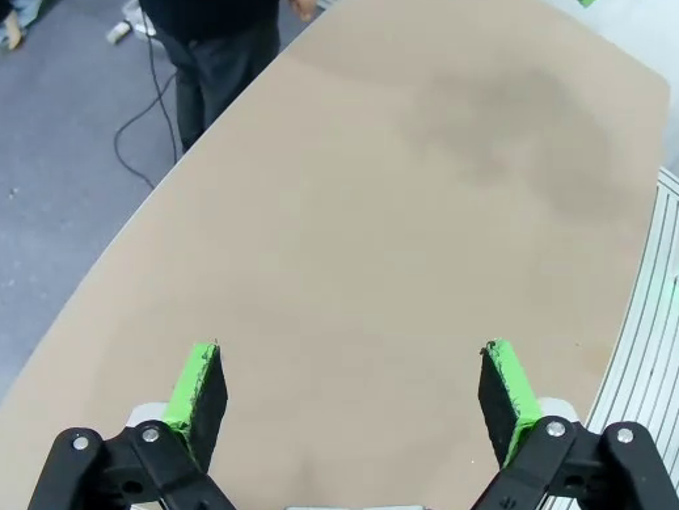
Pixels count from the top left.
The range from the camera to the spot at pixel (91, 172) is 155 cm.
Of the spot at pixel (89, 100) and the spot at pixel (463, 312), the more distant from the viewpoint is the spot at pixel (89, 100).
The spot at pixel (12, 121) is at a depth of 160 cm.
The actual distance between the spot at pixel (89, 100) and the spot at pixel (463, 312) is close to 175 cm.
